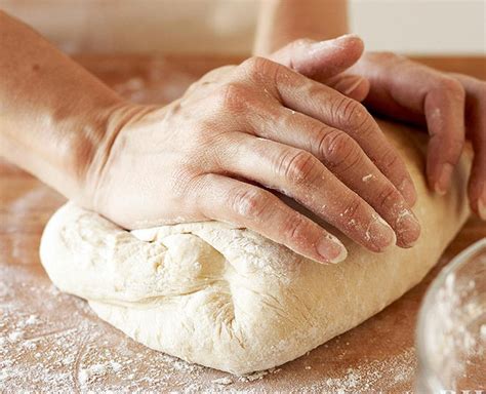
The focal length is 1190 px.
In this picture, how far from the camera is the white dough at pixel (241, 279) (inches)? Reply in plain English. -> About 24.2 inches.
